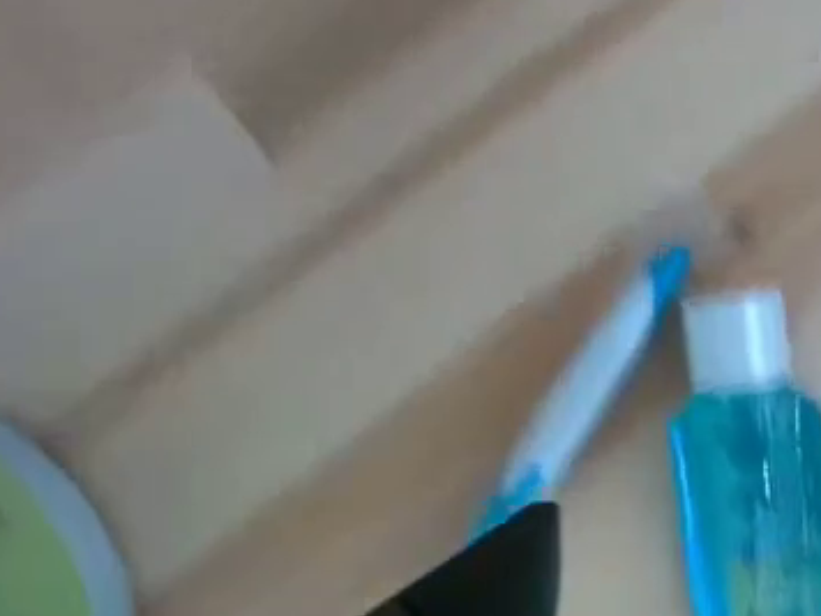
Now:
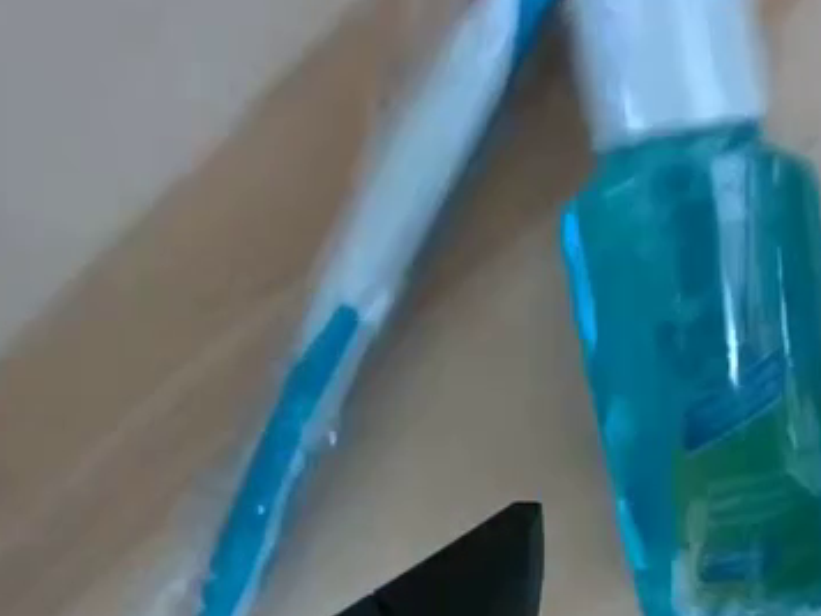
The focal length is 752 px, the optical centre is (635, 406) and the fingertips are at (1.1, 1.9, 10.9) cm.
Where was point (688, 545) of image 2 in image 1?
out of view
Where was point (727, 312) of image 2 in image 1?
[768, 485]
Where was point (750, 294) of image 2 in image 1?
[782, 475]
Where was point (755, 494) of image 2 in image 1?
[784, 593]
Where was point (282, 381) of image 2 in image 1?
[486, 511]
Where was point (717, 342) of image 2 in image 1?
[763, 501]
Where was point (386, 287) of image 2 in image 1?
[558, 459]
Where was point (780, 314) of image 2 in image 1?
[800, 488]
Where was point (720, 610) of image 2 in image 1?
out of view
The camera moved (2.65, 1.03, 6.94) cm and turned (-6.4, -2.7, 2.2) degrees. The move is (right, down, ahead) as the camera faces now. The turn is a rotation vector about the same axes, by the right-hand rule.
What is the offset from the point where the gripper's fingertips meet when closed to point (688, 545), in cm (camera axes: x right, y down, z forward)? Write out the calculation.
Match in image 1: out of view, so can't triangulate
Depth ≈ 10.1 cm
Right of the camera = (x - centre x) · depth / focal length = (688 - 635) · 10.1 / 752 = 0.7 cm
Down from the camera = (y - centre y) · depth / focal length = (545 - 406) · 10.1 / 752 = 1.9 cm
From the fingertips = (right, down, depth) - fingertips = (0.7, 1.9, 10.1) - (1.1, 1.9, 10.9) = (-0.4, 0.0, -0.8) cm
Would the fingertips close on that exact spot? yes
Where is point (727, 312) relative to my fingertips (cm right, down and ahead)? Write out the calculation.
Match in image 1: (768, 485)
Lens distortion: small
Corrected for the turn = (768, 485) rotated by (6.4, 2.7, -2.2) degrees = (805, 395)
Shift in y = 395 - 312 = 83 px
Pixels from centre = 395 - 406 = -11 px
Depth = (focal length · move down - pixels from centre · move ahead) / shift = (752 · 1.03 - (-11) · 6.94) / 83 = (774.56 - (-76.34)) / 83 = 850.9 / 83 = 10.3 cm
Right of the camera = (x - centre x) · depth / focal length = (727 - 635) · 10.3 / 752 = 1.3 cm
Down from the camera = (y - centre y) · depth / focal length = (312 - 406) · 10.3 / 752 = -1.3 cm
From the fingertips = (right, down, depth) - fingertips = (1.3, -1.3, 10.3) - (1.1, 1.9, 10.9) = (0.2, -3.2, -0.6) cm
Would the fingertips close on that exact spot? no
